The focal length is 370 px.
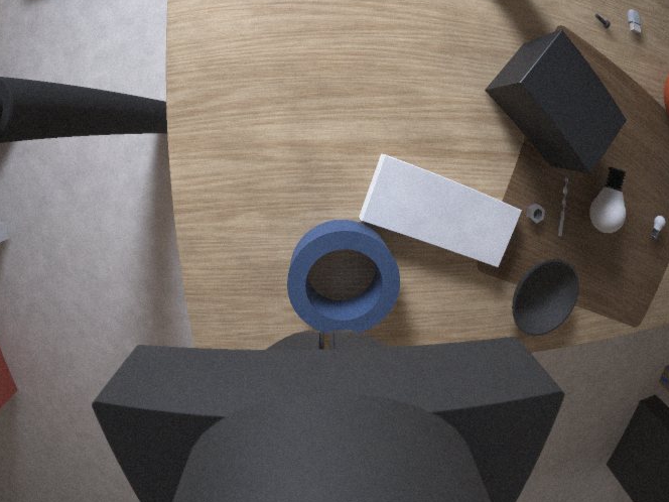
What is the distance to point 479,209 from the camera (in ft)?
1.209

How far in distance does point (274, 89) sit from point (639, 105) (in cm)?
48.2

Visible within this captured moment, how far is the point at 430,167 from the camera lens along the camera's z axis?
1.233ft

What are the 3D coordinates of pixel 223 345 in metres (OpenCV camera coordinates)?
(-0.136, 0.116, 0.429)

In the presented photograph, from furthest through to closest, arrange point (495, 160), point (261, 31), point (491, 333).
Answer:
point (491, 333)
point (495, 160)
point (261, 31)

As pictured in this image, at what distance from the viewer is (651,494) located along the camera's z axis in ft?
3.797

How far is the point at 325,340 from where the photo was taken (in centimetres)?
43.2

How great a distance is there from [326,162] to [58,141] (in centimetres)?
110.2

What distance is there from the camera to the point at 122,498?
148.0 centimetres

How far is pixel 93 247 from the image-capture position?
1057 mm

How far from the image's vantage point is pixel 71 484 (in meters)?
1.463

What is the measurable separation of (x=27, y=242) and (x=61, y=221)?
0.215m

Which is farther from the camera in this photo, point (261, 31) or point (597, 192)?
point (597, 192)

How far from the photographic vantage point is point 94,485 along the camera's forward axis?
1.452m

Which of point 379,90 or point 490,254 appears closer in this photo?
point 379,90

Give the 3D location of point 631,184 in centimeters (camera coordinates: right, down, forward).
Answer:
(41.2, -9.0, 38.9)

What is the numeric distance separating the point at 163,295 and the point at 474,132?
1.075 meters
